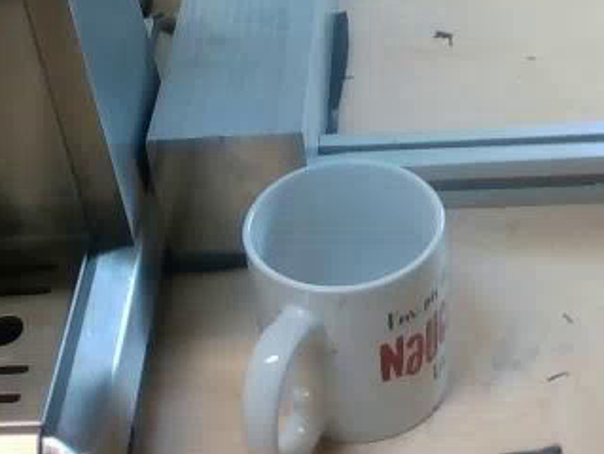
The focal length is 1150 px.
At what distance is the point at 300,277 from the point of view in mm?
504

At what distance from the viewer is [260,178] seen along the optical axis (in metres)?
0.554

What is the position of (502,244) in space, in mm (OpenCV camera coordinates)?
(99, 9, 581)

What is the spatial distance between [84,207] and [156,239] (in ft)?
0.158

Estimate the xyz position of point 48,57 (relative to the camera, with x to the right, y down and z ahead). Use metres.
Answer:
(-0.105, -0.070, 0.478)

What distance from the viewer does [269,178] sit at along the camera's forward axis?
55.4 cm

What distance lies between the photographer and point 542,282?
55.8 centimetres

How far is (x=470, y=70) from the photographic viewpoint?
706 mm

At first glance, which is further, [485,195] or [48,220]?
[485,195]

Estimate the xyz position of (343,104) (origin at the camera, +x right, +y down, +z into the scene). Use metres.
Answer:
(0.024, -0.072, 0.695)

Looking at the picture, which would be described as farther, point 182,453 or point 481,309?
point 481,309

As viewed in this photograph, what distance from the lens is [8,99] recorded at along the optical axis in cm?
48.9

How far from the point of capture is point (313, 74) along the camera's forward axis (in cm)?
59.9

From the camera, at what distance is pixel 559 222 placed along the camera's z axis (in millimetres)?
590

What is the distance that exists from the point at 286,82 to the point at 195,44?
0.216ft

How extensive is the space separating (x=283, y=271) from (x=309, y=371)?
5.1 cm

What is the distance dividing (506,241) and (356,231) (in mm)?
112

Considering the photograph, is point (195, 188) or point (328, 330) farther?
point (195, 188)

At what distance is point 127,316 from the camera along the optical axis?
49.5 centimetres

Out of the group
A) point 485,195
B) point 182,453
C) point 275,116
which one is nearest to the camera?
point 182,453

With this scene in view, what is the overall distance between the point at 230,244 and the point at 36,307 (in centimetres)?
11.8

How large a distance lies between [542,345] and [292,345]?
0.145 metres

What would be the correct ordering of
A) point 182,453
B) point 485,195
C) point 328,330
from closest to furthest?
point 328,330
point 182,453
point 485,195
